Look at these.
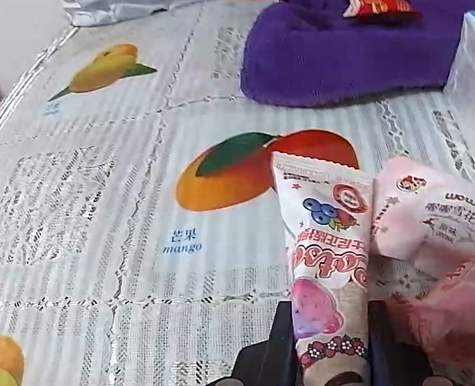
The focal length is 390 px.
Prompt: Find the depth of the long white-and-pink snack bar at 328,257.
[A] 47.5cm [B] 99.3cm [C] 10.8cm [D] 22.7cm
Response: C

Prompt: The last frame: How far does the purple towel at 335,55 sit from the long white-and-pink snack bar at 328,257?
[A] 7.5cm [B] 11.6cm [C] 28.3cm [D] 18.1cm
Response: B

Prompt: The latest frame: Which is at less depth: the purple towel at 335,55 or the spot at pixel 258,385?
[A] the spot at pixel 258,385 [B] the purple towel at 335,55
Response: A

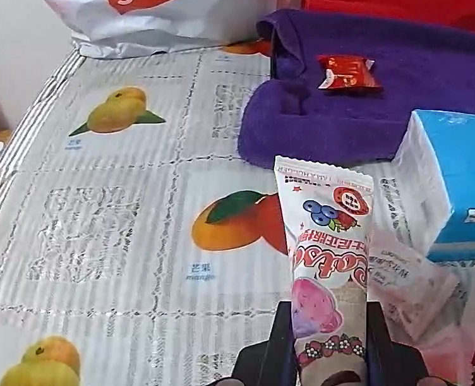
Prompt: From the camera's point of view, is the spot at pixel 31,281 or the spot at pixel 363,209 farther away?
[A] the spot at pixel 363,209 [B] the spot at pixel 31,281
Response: B

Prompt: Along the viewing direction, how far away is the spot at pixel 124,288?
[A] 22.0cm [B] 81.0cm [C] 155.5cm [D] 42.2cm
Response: A

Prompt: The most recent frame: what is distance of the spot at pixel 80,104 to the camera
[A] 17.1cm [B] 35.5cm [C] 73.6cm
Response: B

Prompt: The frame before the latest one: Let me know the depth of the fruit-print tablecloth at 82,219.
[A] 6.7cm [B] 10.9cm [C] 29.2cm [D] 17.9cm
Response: D

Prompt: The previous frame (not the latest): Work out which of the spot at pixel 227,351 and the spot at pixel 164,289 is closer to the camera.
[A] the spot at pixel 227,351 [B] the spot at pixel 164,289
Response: A

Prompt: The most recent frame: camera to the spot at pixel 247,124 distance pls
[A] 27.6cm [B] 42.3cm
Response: A

